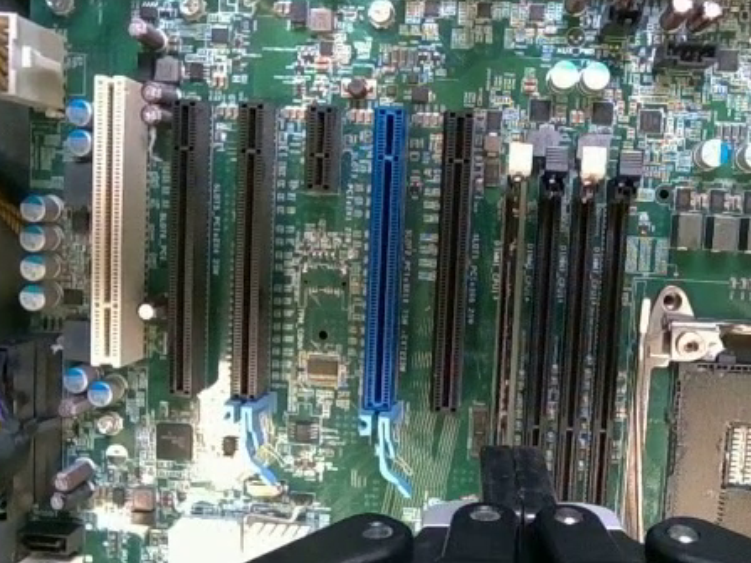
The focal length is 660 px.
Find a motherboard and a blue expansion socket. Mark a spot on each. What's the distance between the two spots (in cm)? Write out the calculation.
Motherboard: pixel (393, 224), depth ~ 19.7 cm
Blue expansion socket: pixel (382, 412), depth ~ 19.9 cm
Offset across the image ~ 5.6 cm
Depth offset = 19.9 - 19.7 = 0.2 cm
Straight-line distance = sqrt(offset across the image**2 + depth offset**2) = sqrt(5.6**2 + 0.2**2) = 5.6 cm
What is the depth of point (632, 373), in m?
0.20
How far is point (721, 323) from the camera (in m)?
0.20
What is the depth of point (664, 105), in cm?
19.8
